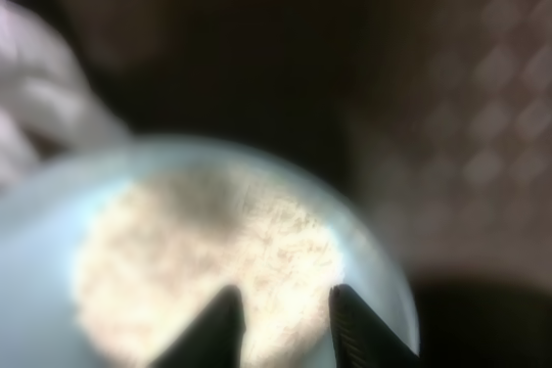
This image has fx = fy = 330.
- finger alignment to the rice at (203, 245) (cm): left: 3 and up: 0
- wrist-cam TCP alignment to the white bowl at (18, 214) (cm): left: 8 and up: 2
